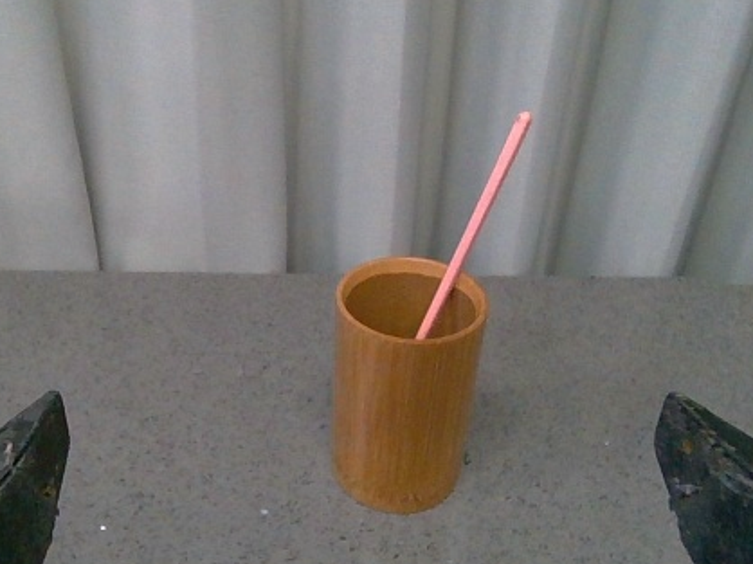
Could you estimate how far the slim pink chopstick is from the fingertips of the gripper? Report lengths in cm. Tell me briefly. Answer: 33.2cm, roughly.
